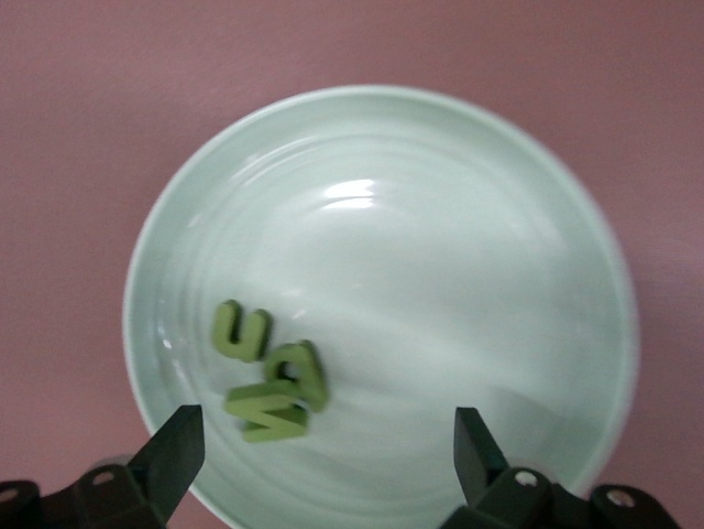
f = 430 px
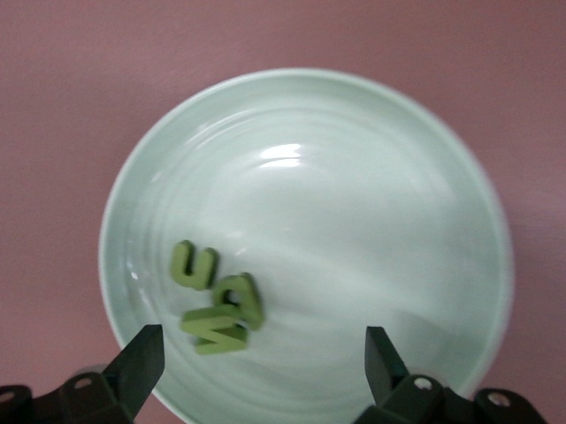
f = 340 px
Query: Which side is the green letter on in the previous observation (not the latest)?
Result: left
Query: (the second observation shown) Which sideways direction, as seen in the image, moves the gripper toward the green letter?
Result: left
